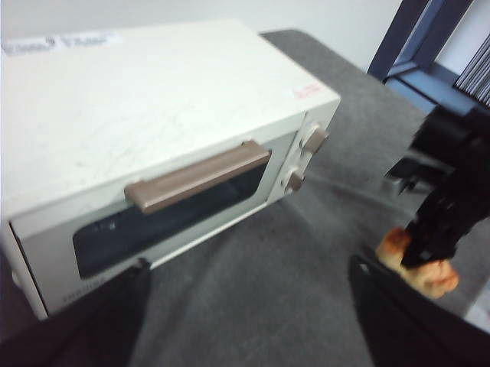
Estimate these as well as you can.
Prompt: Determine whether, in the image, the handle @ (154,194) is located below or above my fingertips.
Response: above

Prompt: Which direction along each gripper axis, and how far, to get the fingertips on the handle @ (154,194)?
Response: left by 73 mm / down by 28 mm / forward by 136 mm

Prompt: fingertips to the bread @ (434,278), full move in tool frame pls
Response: right by 233 mm / down by 199 mm / forward by 270 mm

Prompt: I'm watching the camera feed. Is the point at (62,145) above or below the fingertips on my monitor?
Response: above

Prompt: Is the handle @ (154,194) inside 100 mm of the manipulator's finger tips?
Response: no

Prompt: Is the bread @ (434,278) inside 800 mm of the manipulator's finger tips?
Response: yes

